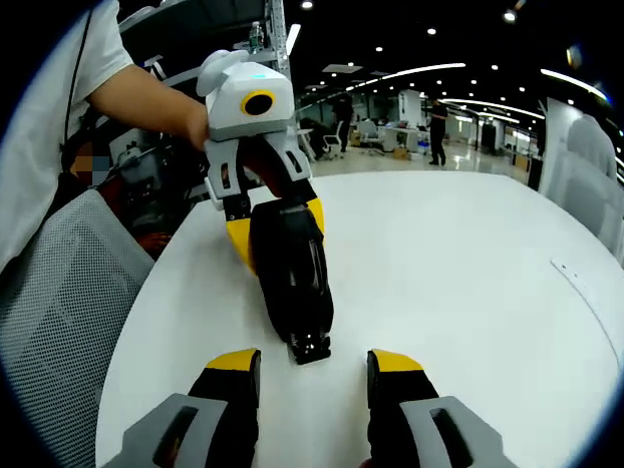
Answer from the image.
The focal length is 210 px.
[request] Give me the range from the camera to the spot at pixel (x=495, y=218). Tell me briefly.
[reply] Estimated at 28.8 centimeters.
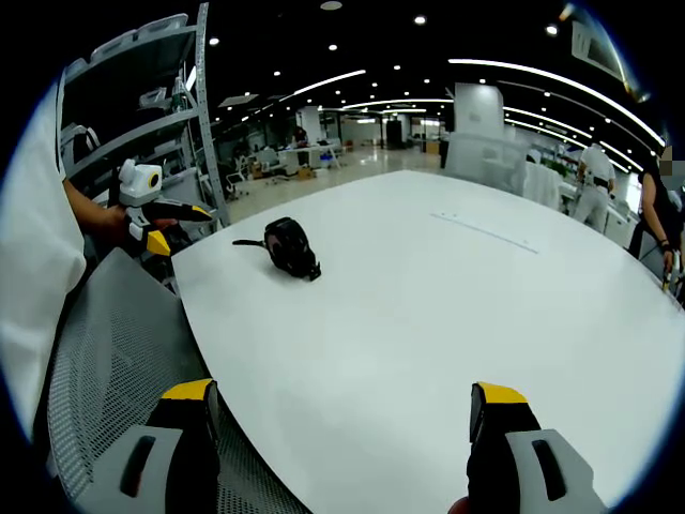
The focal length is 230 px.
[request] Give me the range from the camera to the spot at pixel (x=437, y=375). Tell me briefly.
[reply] Estimated at 19.2 centimeters.
